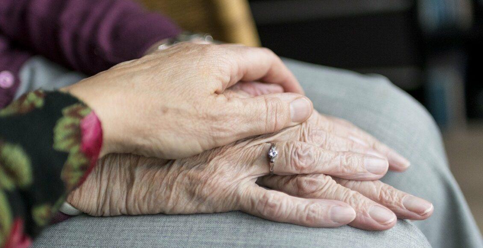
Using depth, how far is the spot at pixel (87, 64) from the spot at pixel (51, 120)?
Around 0.173 meters, point to point.
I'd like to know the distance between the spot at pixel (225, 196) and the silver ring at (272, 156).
Approximately 0.037 meters.
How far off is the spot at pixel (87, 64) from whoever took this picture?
Approximately 0.502 meters.
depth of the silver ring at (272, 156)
The depth is 0.399 meters.
